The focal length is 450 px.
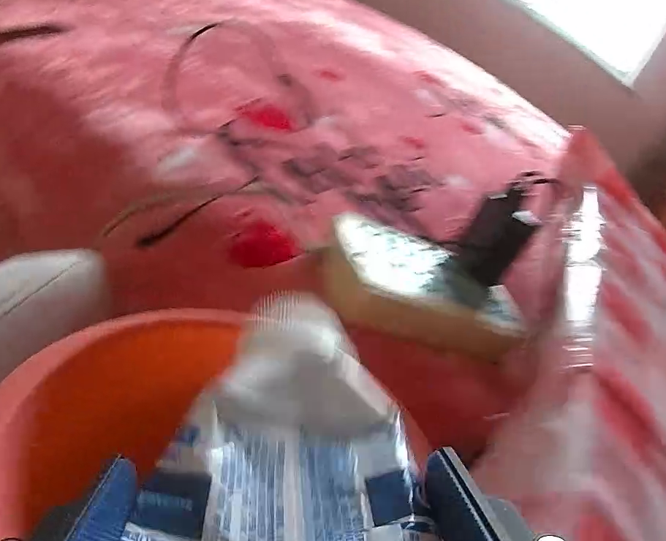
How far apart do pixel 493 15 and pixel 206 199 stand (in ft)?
8.690

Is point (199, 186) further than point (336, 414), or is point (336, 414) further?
point (199, 186)

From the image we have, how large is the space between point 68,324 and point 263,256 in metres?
0.140

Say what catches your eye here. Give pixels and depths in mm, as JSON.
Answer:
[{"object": "power strip", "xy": [419, 287], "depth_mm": 298}, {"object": "orange bin", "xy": [32, 419], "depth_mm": 147}, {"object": "bottle", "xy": [281, 521], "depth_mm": 85}, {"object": "pink bed", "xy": [112, 104], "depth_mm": 396}]

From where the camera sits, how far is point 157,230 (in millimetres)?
314

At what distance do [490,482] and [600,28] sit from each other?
9.439ft

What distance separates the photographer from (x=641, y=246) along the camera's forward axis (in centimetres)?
43.8

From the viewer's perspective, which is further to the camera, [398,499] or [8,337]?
[8,337]

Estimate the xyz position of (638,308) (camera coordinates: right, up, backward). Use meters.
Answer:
(0.257, -0.020, -0.311)

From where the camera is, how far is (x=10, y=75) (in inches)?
15.71

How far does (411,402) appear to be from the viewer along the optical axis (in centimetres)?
27.4

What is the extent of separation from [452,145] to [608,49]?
233.8 cm

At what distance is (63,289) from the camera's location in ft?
0.824

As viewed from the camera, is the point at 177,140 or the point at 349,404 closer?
the point at 349,404

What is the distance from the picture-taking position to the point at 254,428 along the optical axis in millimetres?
101

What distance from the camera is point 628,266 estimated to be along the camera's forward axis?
36.1 centimetres

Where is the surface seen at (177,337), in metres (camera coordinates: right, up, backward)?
(-0.075, -0.031, -0.207)

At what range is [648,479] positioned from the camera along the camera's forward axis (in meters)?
0.178
